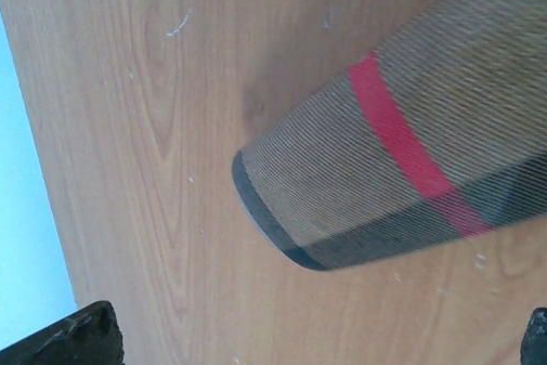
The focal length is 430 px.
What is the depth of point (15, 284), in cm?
46.0
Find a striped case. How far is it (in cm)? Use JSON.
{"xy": [469, 126], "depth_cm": 9.7}
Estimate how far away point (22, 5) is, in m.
0.295
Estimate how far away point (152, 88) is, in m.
0.236
